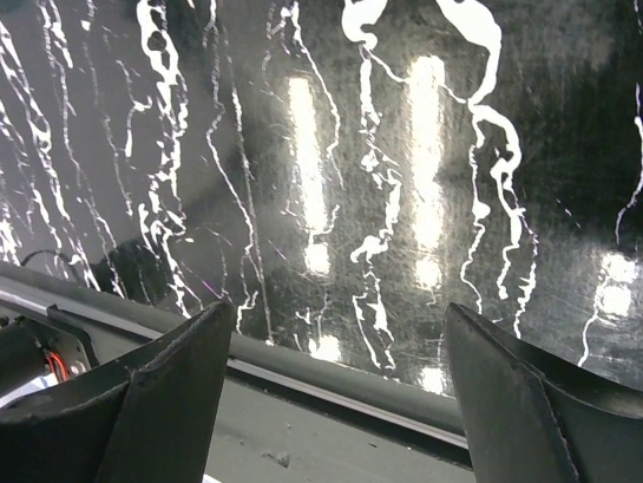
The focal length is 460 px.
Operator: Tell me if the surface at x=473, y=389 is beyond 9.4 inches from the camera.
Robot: no
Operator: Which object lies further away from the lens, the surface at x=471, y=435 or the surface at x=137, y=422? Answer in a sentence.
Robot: Between the surface at x=137, y=422 and the surface at x=471, y=435, the one that lies farther from the camera is the surface at x=471, y=435.
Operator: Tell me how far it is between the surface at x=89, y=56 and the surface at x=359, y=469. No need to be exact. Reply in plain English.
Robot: Straight-line distance, the surface at x=89, y=56 to the surface at x=359, y=469: 12 inches.
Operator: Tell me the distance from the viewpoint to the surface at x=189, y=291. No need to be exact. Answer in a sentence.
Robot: From the lens, the surface at x=189, y=291 is about 13 inches away.
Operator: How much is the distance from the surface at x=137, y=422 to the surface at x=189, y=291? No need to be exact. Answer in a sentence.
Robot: From the surface at x=137, y=422 to the surface at x=189, y=291 it is 10 inches.
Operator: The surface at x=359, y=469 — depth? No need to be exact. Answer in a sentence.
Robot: The camera is separated from the surface at x=359, y=469 by 11 inches.
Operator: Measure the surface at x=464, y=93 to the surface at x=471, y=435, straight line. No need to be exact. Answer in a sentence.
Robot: The surface at x=471, y=435 lies at a distance from the surface at x=464, y=93 of about 5 inches.
